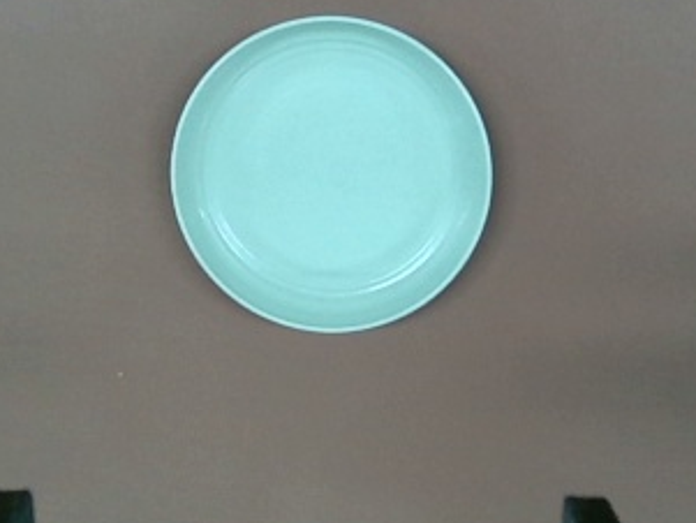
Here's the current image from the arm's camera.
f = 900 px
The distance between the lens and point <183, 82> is 565 mm.
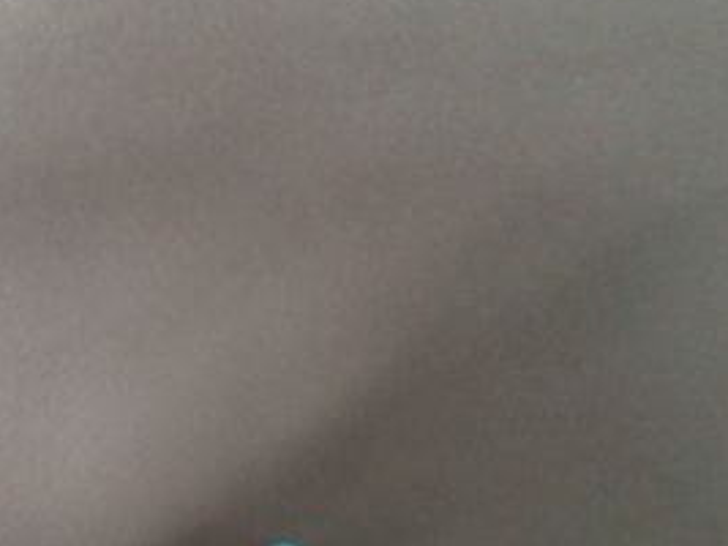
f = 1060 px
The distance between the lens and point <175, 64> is 148 mm.
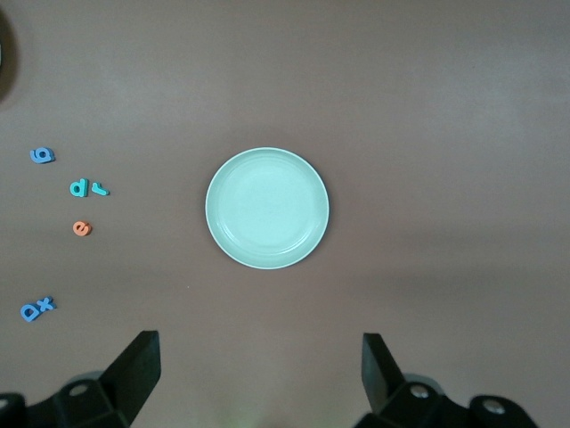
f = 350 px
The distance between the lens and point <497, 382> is 625 mm.
